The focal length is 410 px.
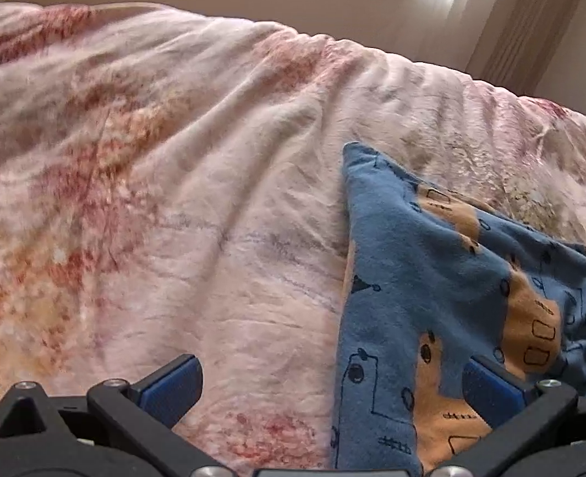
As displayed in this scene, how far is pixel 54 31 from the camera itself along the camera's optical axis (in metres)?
0.298

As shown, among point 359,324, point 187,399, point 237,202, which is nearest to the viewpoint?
point 187,399

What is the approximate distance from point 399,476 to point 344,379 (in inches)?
3.97

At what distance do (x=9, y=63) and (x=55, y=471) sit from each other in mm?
347

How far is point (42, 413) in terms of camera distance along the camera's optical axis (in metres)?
0.073

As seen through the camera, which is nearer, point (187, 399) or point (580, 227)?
point (187, 399)

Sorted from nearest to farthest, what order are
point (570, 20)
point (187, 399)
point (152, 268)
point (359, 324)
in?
point (187, 399) → point (359, 324) → point (152, 268) → point (570, 20)

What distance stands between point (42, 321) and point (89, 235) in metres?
0.054

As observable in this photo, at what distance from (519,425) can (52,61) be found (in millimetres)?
375

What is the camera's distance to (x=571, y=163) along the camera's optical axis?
0.404m

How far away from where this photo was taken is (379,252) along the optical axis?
0.634ft

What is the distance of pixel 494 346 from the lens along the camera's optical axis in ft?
0.635

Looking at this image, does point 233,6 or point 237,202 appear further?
point 233,6

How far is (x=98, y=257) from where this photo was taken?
19.0 cm

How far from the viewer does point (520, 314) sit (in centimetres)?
20.1

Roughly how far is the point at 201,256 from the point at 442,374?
131 millimetres

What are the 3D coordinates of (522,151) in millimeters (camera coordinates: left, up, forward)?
(-229, 90, 361)

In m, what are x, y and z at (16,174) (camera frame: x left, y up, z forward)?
(0.175, 0.042, 0.215)

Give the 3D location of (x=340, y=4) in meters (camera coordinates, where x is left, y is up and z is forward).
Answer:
(-0.161, 0.891, 1.373)

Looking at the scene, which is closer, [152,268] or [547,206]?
[152,268]

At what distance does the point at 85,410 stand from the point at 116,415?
0.53 inches

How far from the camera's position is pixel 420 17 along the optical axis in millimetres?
1394

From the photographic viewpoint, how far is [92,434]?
84 millimetres
